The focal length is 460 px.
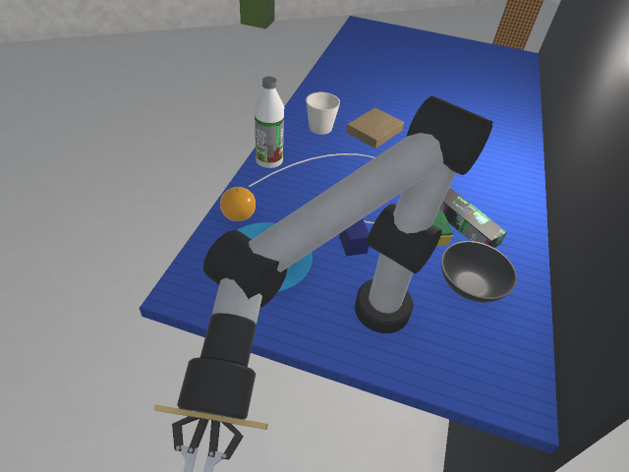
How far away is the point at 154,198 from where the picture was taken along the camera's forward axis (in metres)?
2.019

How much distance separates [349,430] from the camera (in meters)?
1.385

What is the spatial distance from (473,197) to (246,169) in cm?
53.3

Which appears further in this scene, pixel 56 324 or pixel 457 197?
pixel 56 324

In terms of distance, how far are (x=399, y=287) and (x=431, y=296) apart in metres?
0.155

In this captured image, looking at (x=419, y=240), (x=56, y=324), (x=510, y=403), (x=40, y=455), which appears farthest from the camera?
(x=56, y=324)

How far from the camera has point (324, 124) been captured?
1.174 meters

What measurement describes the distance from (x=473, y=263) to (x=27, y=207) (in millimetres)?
1827

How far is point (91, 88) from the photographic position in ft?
8.510

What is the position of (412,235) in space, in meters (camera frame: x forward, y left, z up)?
(0.653, -0.139, 0.001)

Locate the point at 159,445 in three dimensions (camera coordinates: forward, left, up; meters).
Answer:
(1.316, 0.442, -0.599)

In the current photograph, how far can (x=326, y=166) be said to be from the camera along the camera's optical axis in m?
1.110

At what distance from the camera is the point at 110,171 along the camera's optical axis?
211.9 cm

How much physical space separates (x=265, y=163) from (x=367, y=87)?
499mm

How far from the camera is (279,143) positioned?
105.2cm

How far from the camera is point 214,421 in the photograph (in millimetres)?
530

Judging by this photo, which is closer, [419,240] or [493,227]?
[419,240]

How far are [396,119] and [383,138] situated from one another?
88mm

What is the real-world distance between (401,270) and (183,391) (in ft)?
1.170

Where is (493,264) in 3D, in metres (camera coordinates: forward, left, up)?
(0.897, -0.349, -0.054)

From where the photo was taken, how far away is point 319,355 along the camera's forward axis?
29.95 inches

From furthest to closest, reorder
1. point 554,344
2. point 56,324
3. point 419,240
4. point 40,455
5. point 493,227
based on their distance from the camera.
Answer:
1. point 56,324
2. point 40,455
3. point 493,227
4. point 554,344
5. point 419,240

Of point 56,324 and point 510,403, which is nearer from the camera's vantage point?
point 510,403
